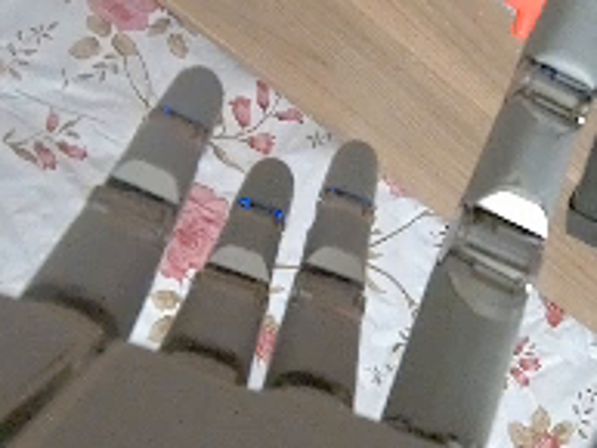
From the viewpoint of this photo, pixel (468, 35) is 426 millimetres away.
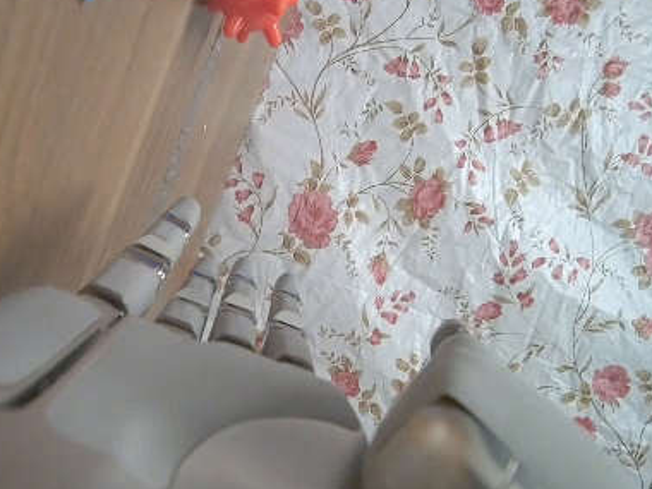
From the viewpoint of this photo, pixel (241, 201) is 574 millimetres away.
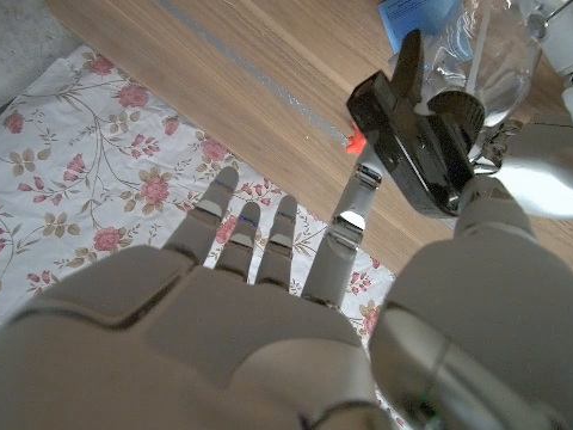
From the viewpoint of this photo, pixel (272, 78) is 396 millimetres away.
